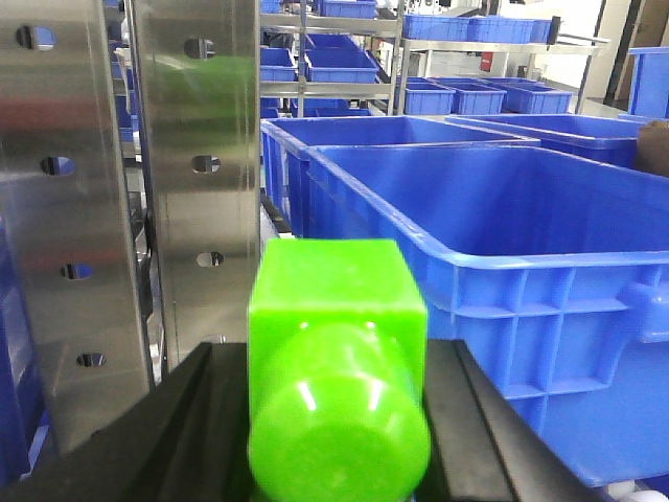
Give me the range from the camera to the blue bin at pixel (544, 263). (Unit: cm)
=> 25.1 centimetres
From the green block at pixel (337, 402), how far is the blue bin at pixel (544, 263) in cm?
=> 20.5 centimetres
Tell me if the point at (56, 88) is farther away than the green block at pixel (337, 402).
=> yes
